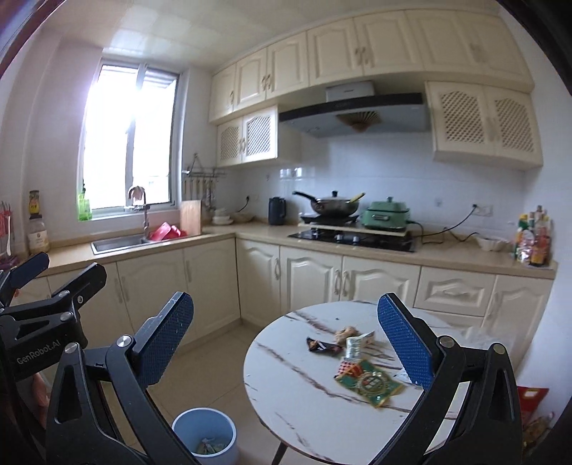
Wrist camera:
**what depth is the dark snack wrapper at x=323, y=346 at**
Roughly 442 millimetres from the viewpoint.

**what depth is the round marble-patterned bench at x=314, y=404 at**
Roughly 290 millimetres from the viewpoint.

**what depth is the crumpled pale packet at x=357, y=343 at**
Roughly 427 millimetres from the viewpoint.

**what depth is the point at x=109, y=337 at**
Roughly 804 millimetres from the viewpoint.

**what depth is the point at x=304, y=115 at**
Roughly 1196 millimetres from the viewpoint.

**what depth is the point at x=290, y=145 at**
Roughly 1668 millimetres from the viewpoint.

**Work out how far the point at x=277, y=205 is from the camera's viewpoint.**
Looks like 1802 millimetres.

